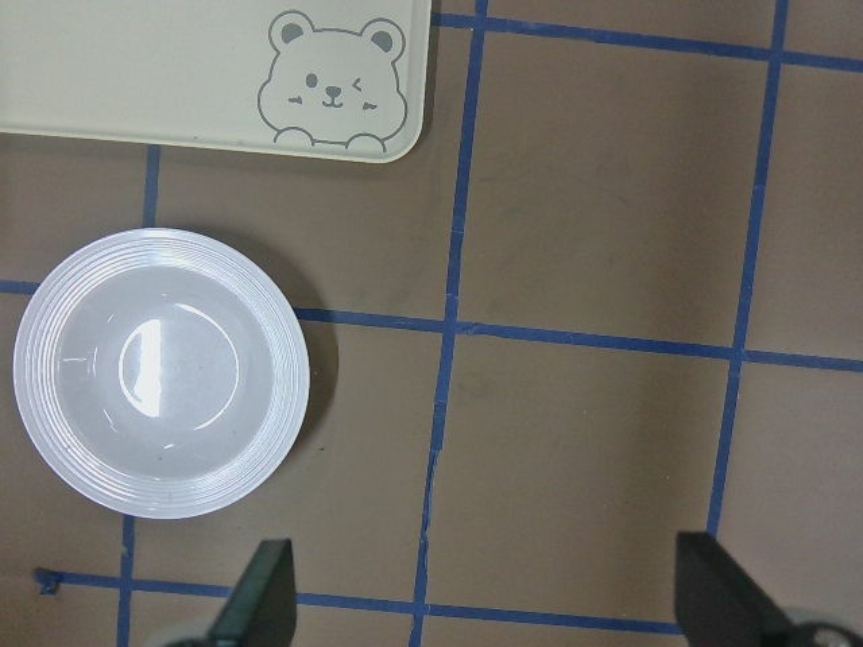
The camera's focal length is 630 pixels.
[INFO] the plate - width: 22.4 cm
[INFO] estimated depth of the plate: 50.3 cm
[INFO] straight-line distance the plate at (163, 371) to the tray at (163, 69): 23.6 cm
